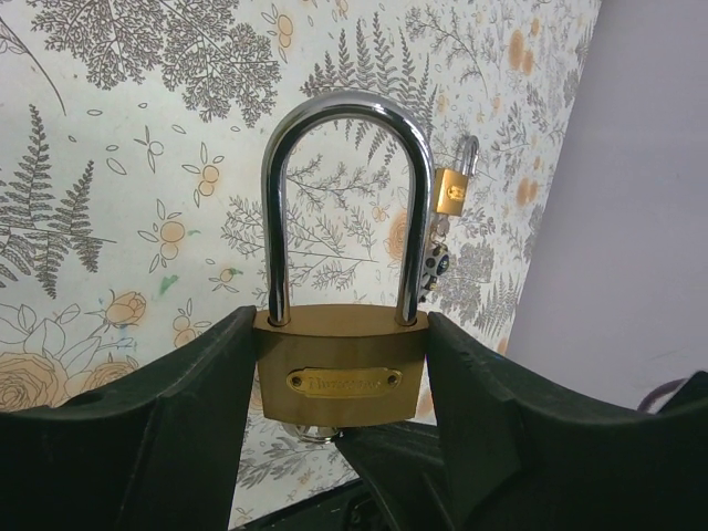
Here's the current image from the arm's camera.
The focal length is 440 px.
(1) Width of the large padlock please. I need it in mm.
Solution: 45
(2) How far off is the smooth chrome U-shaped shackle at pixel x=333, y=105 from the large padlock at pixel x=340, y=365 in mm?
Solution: 75
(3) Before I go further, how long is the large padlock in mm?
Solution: 101
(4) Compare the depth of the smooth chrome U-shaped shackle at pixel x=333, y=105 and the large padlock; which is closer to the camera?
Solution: smooth chrome U-shaped shackle
